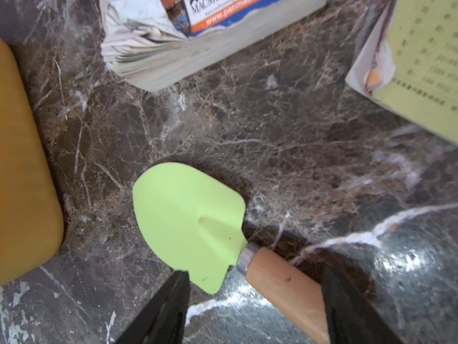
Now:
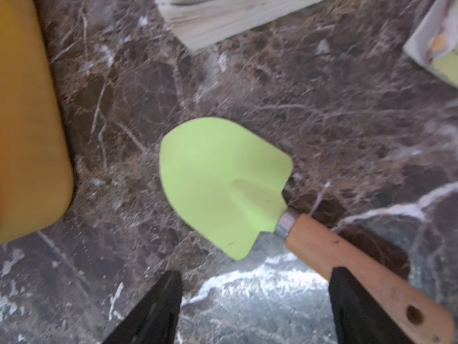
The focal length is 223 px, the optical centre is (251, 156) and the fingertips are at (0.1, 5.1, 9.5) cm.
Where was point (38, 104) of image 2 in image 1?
[24, 153]
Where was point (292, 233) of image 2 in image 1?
[252, 269]
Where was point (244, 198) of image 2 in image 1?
[210, 235]
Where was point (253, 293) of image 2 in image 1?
[229, 320]
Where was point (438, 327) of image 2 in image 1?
out of view
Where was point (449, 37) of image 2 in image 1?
[383, 71]
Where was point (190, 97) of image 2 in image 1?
[156, 136]
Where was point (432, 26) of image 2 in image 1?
[366, 60]
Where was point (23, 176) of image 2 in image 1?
[12, 224]
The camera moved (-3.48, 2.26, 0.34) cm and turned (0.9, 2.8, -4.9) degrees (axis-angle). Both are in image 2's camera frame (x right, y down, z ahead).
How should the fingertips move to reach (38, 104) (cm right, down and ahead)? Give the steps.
Match in image 1: (24, 153)
Lens distortion: small
With the camera's turn undone = (24, 153) rotated by (-0.9, -2.8, 4.9) degrees = (2, 136)
Disparity in x = 2 - 38 = -36 px
Pixels from centre = 2 - 251 = -249 px
Depth = (focal length * move right - pixels from centre * move ahead) / disparity = (223 * (-3.48) - (-249) * 0.34) / (-36) = (-776.04 - (-84.66)) / (-36) = -691.38 / (-36) = 19.2 cm
Right of the camera ≈ -18.4 cm
Down from the camera ≈ -4.2 cm
Offset = (right, down, depth) - fingertips = (-18.4, -4.2, 19.2) - (0.1, 5.1, 9.5) = (-18.5, -9.3, 9.7) cm
Is that point where the fingertips would close? no
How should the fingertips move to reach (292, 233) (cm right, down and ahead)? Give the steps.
Match in image 1: (252, 269)
Lens distortion: small
With the camera's turn undone = (252, 269) rotated by (-0.9, -2.8, 4.9) degrees = (231, 273)
Disparity in x = 231 - 292 = -61 px
Pixels from centre = 231 - 251 = -20 px
Depth = (focal length * move right - pixels from centre * move ahead) / disparity = (223 * (-3.48) - (-20) * 0.34) / (-61) = (-776.04 - (-6.8)) / (-61) = -769.24 / (-61) = 12.6 cm
Right of the camera ≈ 2.3 cm
Down from the camera ≈ 4.1 cm
Offset = (right, down, depth) - fingertips = (2.3, 4.1, 12.6) - (0.1, 5.1, 9.5) = (2.2, -1.0, 3.1) cm
Is that point where the fingertips would close? no
